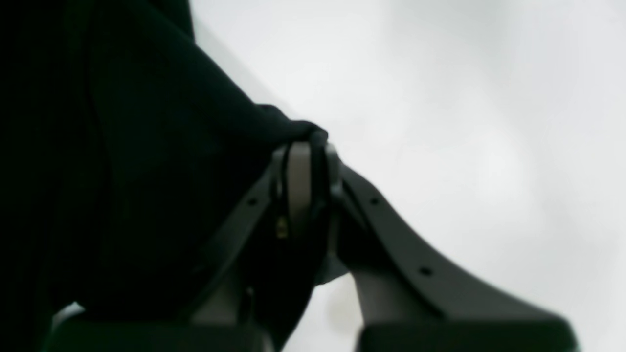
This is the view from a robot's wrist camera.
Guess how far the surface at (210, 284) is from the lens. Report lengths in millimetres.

55

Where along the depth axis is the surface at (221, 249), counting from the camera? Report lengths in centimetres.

6.6

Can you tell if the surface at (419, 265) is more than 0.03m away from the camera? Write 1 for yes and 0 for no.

1

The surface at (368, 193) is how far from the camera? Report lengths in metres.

0.088

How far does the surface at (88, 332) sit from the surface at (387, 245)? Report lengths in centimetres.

5.8

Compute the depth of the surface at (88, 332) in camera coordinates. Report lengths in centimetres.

3.8

